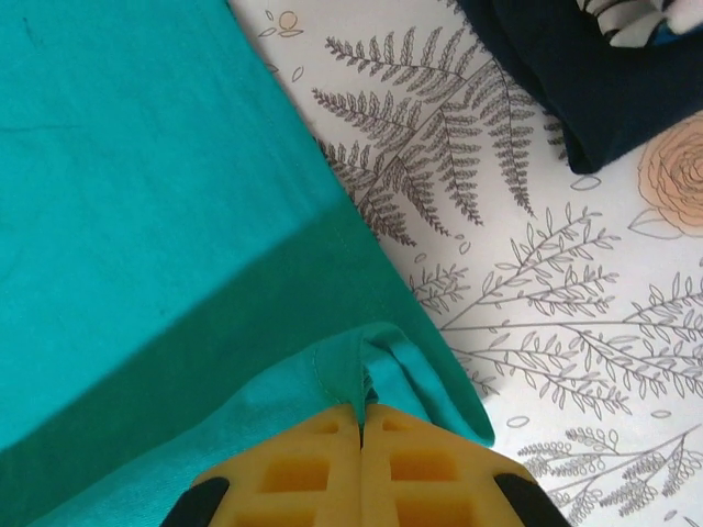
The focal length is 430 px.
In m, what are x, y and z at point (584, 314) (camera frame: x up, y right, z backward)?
(-0.018, 0.081, -0.151)

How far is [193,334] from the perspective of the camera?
0.191m

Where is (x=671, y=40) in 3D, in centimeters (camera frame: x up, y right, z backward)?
(5.6, 8.0, -10.7)

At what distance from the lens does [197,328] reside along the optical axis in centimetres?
19.1

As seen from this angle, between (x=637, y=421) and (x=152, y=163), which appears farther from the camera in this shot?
(x=152, y=163)

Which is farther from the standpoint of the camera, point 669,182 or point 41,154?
point 41,154

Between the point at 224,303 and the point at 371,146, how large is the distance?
0.091 meters

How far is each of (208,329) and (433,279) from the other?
101mm

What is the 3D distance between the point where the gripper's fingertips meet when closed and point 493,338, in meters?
0.083

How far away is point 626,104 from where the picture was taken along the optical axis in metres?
0.123

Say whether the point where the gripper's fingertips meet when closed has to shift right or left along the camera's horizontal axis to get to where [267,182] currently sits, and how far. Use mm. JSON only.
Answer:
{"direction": "left", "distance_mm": 37}

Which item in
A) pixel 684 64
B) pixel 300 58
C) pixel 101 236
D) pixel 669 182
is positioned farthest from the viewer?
pixel 101 236

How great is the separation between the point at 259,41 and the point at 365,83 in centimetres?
4.9

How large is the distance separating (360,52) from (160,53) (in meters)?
0.089

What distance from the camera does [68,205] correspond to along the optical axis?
0.202m

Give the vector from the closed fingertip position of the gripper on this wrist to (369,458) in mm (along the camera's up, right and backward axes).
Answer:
(4, 1, 25)

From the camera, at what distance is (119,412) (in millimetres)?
206

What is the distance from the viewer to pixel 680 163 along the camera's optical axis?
0.458ft

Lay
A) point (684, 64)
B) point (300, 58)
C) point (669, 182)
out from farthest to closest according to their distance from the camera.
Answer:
1. point (300, 58)
2. point (669, 182)
3. point (684, 64)

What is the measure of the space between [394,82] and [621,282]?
108 mm

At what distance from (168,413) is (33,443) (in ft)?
0.288

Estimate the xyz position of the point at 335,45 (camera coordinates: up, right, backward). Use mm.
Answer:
(85, -7, -166)

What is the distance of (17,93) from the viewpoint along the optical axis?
20.5 centimetres

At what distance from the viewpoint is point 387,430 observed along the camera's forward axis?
0.078 meters

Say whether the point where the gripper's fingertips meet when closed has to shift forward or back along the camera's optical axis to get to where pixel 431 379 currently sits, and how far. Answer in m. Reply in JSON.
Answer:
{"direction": "forward", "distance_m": 0.063}

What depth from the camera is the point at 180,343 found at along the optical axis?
194mm
